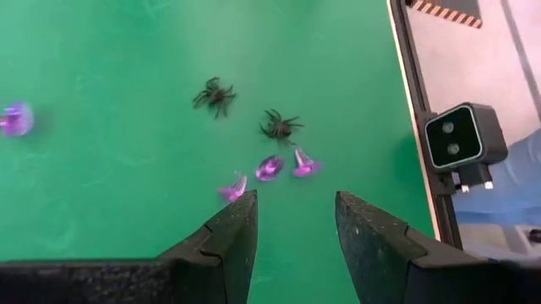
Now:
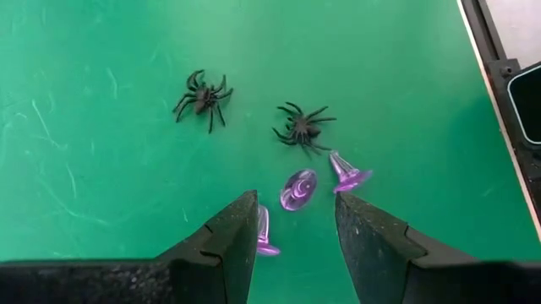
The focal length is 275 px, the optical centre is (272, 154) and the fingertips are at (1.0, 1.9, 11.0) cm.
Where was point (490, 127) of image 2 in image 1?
[412, 156]
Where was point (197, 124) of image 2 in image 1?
[208, 111]
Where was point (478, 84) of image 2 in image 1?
[407, 124]
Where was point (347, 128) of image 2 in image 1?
[310, 134]
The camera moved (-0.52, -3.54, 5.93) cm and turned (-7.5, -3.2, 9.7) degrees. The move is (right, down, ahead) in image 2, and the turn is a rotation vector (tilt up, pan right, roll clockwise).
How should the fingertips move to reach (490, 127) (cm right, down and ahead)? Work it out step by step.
In image 1: (412, 156)
Lens distortion: small
With the camera's turn undone = (412, 156) rotated by (7.5, 3.2, -9.7) degrees = (429, 93)
Parallax in x = 429 - 490 = -61 px
Pixels from centre = 429 - 272 = 157 px
Depth = (focal length · move right - pixels from centre · move ahead) / parallax = (275 · (-0.52) - 157 · 5.93) / (-61) = (-143 - 931.01) / (-61) = -1074.01 / (-61) = 17.6 cm
Right of the camera ≈ 14.2 cm
Down from the camera ≈ -1.7 cm
From the fingertips = (right, down, depth) - fingertips = (14.2, -1.7, 17.6) - (1.0, 1.9, 11.0) = (13.2, -3.6, 6.6) cm
Is that point where the fingertips would close? no
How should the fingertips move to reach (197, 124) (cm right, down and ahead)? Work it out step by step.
In image 1: (208, 111)
Lens distortion: small
With the camera's turn undone = (208, 111) rotated by (7.5, 3.2, -9.7) degrees = (213, 85)
Parallax in y = 85 - 124 = -39 px
Pixels from centre = 85 - 154 = -69 px
Depth = (focal length · move down - pixels from centre · move ahead) / parallax = (275 · (-3.54) - (-69) · 5.93) / (-39) = (-973.5 - (-409.17)) / (-39) = -564.33 / (-39) = 14.5 cm
Right of the camera = (x - centre x) · depth / focal length = (197 - 272) · 14.5 / 275 = -4.0 cm
Down from the camera = (y - centre y) · depth / focal length = (124 - 154) · 14.5 / 275 = -1.6 cm
From the fingertips = (right, down, depth) - fingertips = (-4.0, -1.6, 14.5) - (1.0, 1.9, 11.0) = (-5.0, -3.5, 3.5) cm
Is that point where the fingertips would close? no
